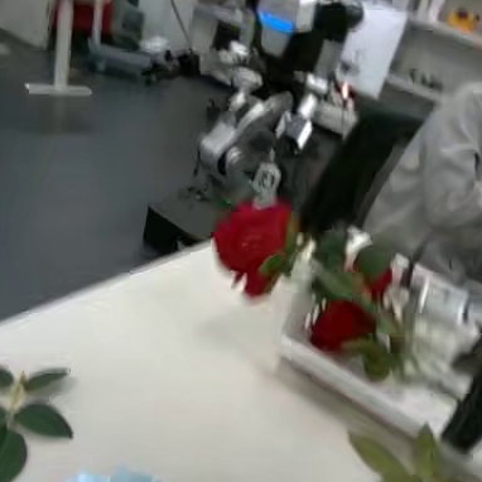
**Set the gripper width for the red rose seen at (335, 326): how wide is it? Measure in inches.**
about 2.2 inches

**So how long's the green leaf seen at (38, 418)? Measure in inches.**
about 1.9 inches

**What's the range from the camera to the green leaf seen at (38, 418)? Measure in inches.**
about 18.3 inches

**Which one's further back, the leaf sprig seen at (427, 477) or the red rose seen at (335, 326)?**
the red rose

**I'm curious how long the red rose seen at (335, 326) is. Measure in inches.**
about 3.2 inches

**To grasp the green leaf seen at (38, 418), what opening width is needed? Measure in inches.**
about 1.2 inches

